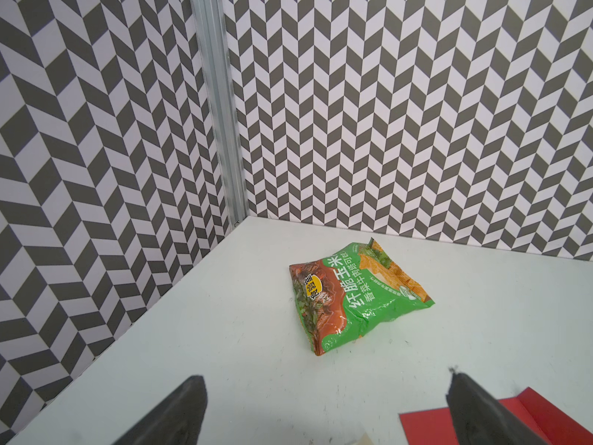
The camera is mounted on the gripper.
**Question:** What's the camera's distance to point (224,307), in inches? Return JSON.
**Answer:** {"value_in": 12.3}

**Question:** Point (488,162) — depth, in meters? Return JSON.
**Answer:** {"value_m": 0.378}

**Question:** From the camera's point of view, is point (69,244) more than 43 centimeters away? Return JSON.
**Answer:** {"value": false}

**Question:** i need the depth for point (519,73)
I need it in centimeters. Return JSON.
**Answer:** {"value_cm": 32.9}

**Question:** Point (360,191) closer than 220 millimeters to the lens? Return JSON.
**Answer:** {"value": false}

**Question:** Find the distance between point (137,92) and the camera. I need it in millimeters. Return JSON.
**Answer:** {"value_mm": 331}

